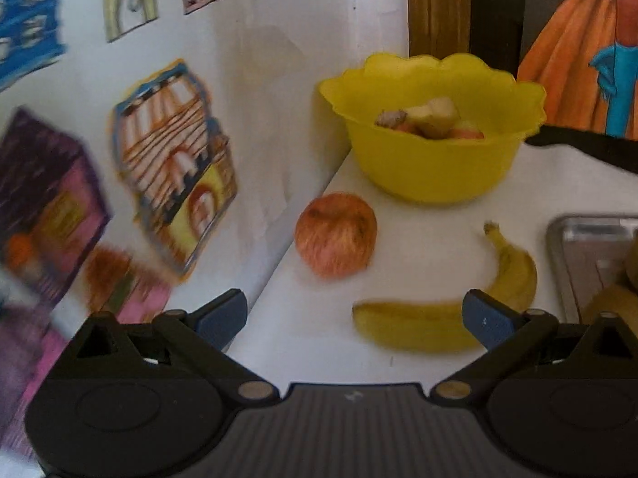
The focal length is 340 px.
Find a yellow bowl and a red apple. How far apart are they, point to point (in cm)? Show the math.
Yellow bowl: pixel (417, 168), depth ≈ 26.2 cm
Red apple: pixel (336, 230), depth ≈ 23.1 cm
Offset in the image plane ≈ 7.8 cm
Depth offset = 26.2 − 23.1 = 3.1 cm
Straight-line distance = √(offset in the image plane² + depth offset²) = √(7.8² + 3.1²) = 8.4 cm
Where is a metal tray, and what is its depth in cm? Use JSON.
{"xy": [586, 247], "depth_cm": 26.0}
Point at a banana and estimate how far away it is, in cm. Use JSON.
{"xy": [394, 324], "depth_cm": 20.4}
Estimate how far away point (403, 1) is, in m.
0.34
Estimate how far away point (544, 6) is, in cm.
45.1
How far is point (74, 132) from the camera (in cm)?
9.5
